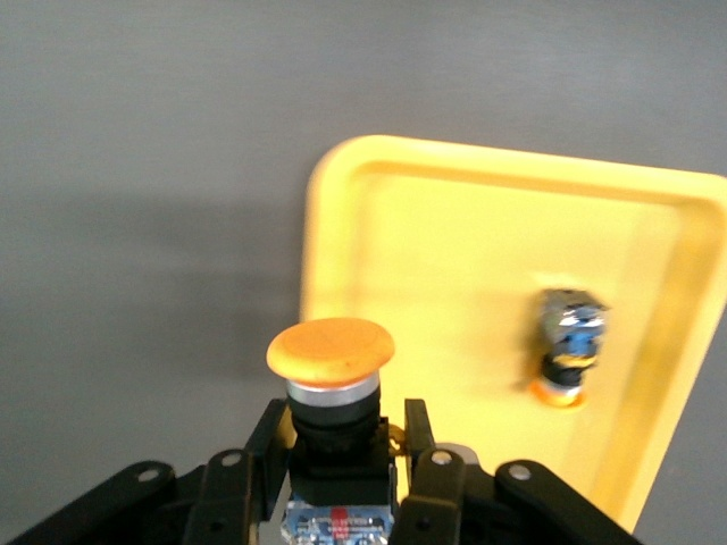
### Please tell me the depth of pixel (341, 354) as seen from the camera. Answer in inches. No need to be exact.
5

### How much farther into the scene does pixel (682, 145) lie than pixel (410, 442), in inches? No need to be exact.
6

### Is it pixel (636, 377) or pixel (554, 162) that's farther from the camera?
pixel (636, 377)

